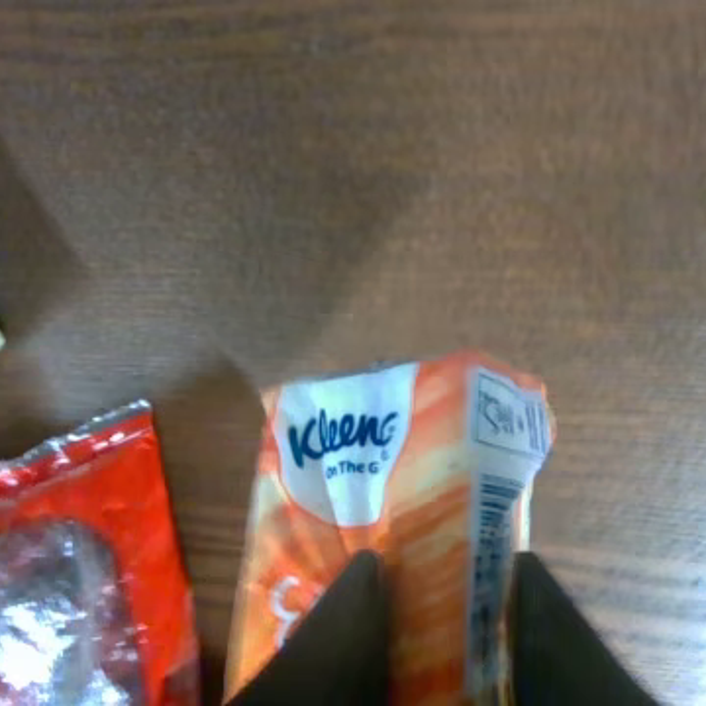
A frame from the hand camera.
If the picture were mirrored vertically, on which side of the red snack packet located at (40, 542) would the orange Kleenex tissue pack show up, right or left?
=> Right.
Would pushing the orange Kleenex tissue pack to the left, as seen from the camera, move it toward the red snack packet located at (40, 542)?
=> Yes.
A robot must accept the correct claim about distance to the camera. Which does it accept: the red snack packet located at (40, 542) is nearer or the orange Kleenex tissue pack is nearer?
=> The orange Kleenex tissue pack is nearer.
